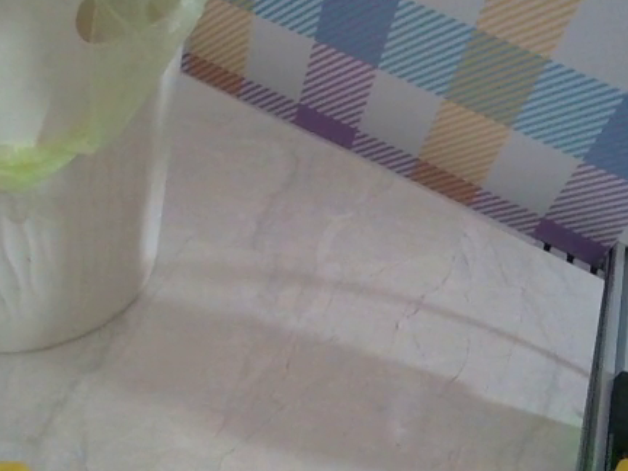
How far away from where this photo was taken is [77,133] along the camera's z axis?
0.296 m

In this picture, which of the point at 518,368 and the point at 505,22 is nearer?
the point at 518,368

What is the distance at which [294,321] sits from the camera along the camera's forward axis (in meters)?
0.493

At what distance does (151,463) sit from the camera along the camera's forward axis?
37.8cm

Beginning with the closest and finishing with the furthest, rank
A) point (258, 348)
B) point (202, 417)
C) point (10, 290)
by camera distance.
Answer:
point (10, 290) → point (202, 417) → point (258, 348)

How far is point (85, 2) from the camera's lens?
259mm

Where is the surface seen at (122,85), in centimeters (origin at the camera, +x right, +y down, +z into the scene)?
(-10.0, -7.8, 30.3)

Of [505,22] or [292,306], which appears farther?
[505,22]

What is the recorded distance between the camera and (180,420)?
1.329 feet

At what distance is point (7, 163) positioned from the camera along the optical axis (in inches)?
11.21

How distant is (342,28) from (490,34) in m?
0.175

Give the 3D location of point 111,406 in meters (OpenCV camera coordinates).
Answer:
(-0.145, 0.123, 0.401)

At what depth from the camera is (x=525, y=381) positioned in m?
0.503

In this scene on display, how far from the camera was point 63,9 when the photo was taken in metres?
0.250

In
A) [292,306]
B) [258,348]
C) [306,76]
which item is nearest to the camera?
[258,348]

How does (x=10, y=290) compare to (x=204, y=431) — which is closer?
(x=10, y=290)

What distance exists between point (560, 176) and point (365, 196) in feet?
0.789

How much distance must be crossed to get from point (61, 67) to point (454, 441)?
14.75 inches

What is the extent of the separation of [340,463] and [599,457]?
227 millimetres

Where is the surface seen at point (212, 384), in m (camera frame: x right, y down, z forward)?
(-0.077, 0.115, 0.431)

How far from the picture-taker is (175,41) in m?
0.330

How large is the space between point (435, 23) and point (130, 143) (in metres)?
0.434

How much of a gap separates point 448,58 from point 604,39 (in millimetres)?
161
